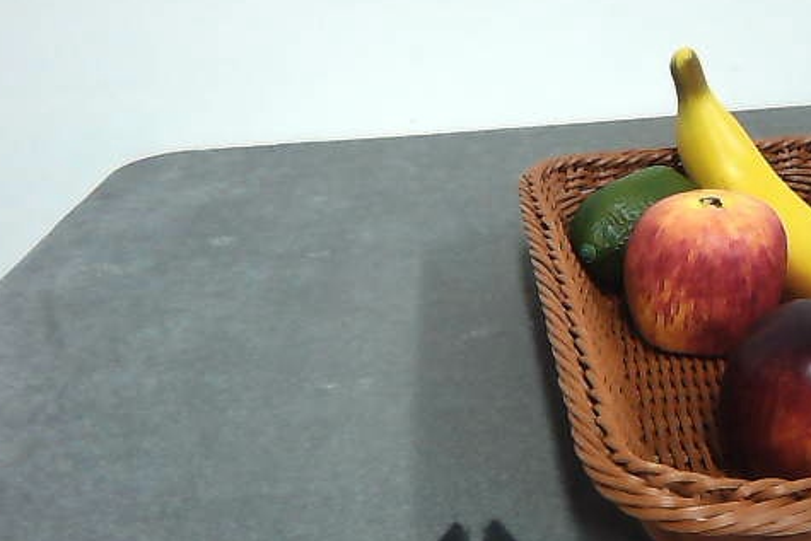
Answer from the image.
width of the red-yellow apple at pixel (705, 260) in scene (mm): 67
